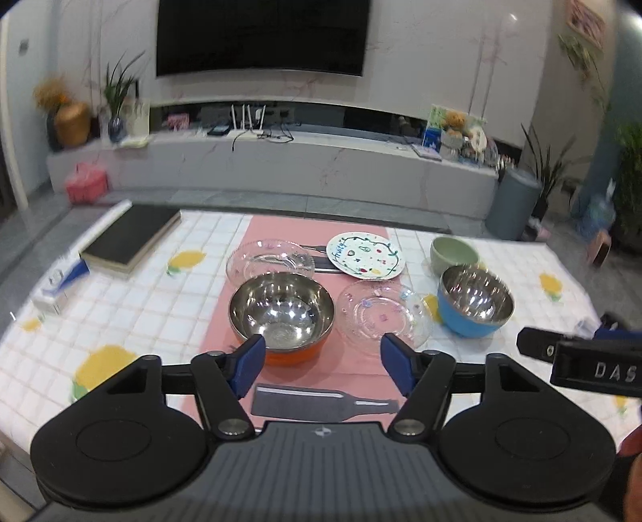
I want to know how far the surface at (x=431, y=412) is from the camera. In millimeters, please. Maybe 65 millimeters.
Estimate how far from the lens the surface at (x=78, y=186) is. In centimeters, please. About 140.3 centimeters from the camera.
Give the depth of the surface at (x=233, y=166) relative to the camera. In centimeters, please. Its depth is about 157.8 centimeters.
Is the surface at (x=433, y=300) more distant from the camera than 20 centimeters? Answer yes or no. Yes
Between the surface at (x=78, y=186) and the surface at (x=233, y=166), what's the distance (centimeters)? That's roughly 108.7 centimeters.
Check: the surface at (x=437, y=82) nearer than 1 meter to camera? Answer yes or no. No
